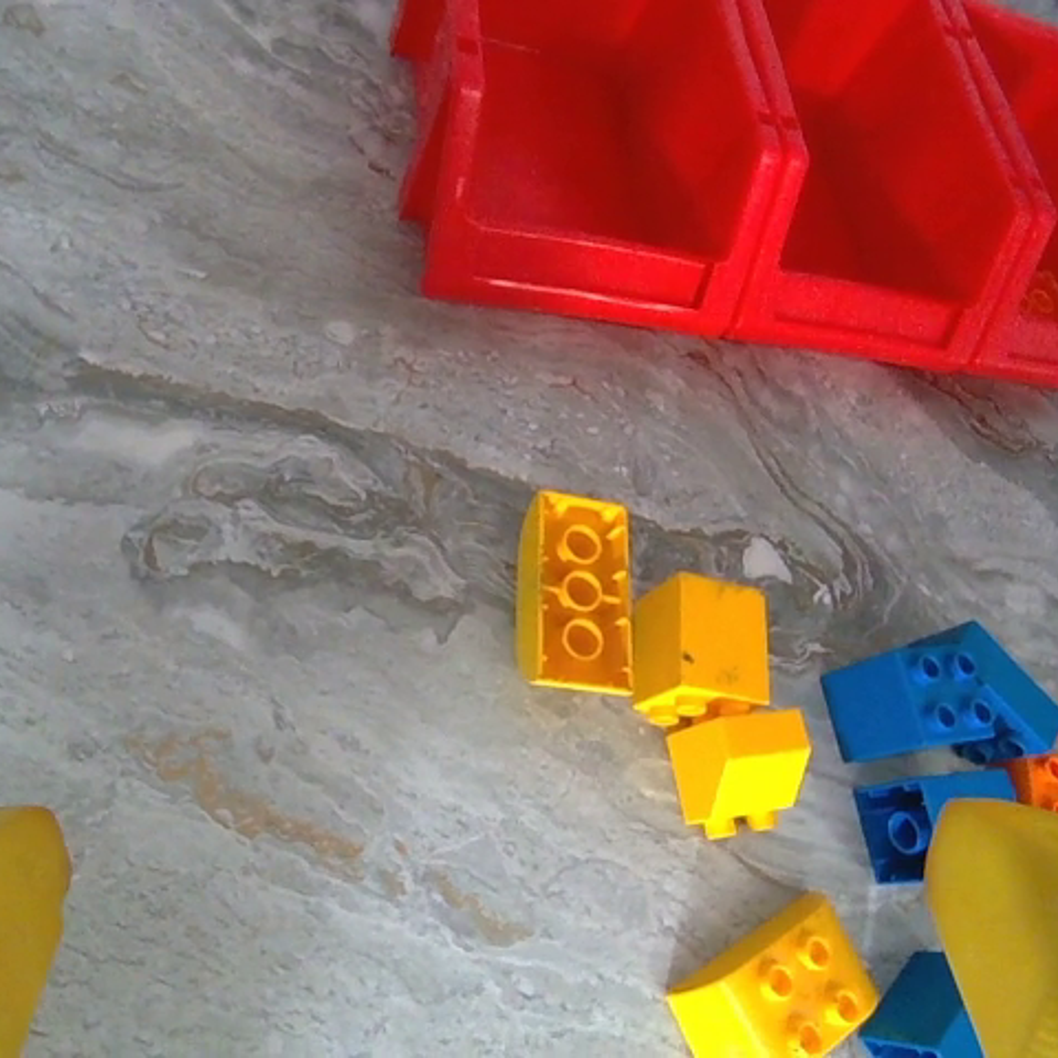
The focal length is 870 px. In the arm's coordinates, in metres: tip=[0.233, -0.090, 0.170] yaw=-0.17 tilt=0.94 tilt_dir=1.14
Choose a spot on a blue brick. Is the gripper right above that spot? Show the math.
Blue brick: at (898, 814)
Where the gripper would land: (289, 908)
Offset right in the picture ≈ 0.195 m
Offset up in the picture ≈ 0.032 m
Picture right, in the arm's axes = (cos(yaw), sin(yaw)) = (cos(-0.17), sin(-0.17)) = (0.986, -0.169)
Picture up, in the arm's axes = (-sin(yaw), cos(yaw)) = (0.169, 0.986)
Move = offset right × picture right + offset up × picture up = 0.195 × (0.986, -0.169) + 0.032 × (0.169, 0.986) = (0.198, -0.001) m
New position = tip + move = (0.233, -0.090) + (0.198, -0.001) = (0.431, -0.091) m
Length of the move = √(0.198² + (-0.001)²) = 0.198 m
Lined up (within 0.02 m)? 0.198 ≥ 0.02, so no
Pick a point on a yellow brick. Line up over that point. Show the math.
Yellow brick: at (574, 556)
Where the gripper would land: (289, 908)
Offset right in the picture ≈ 0.077 m
Offset up in the picture ≈ 0.103 m
Picture right, in the arm's axes = (cos(yaw), sin(yaw)) = (cos(-0.17), sin(-0.17)) = (0.986, -0.169)
Picture up, in the arm's axes = (-sin(yaw), cos(yaw)) = (0.169, 0.986)
Move = offset right × picture right + offset up × picture up = 0.077 × (0.986, -0.169) + 0.103 × (0.169, 0.986) = (0.093, 0.089) m
New position = tip + move = (0.233, -0.090) + (0.093, 0.089) = (0.326, -0.001) m
Length of the move = √(0.093² + 0.089²) = 0.129 m
Already lined up (within 0.02 m)? 0.129 ≥ 0.02, so no
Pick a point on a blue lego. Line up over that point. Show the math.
Blue lego: at (951, 688)
Where the gripper would land: (289, 908)
Offset right in the picture ≈ 0.206 m
Offset up in the picture ≈ 0.069 m
Picture right, in the arm's axes = (cos(yaw), sin(yaw)) = (cos(-0.17), sin(-0.17)) = (0.986, -0.169)
Picture up, in the arm's axes = (-sin(yaw), cos(yaw)) = (0.169, 0.986)
Move = offset right × picture right + offset up × picture up = 0.206 × (0.986, -0.169) + 0.069 × (0.169, 0.986) = (0.215, 0.033) m
New position = tip + move = (0.233, -0.090) + (0.215, 0.033) = (0.448, -0.057) m
Length of the move = √(0.215² + 0.033²) = 0.218 m
Already lined up (within 0.02 m)? 0.218 ≥ 0.02, so no
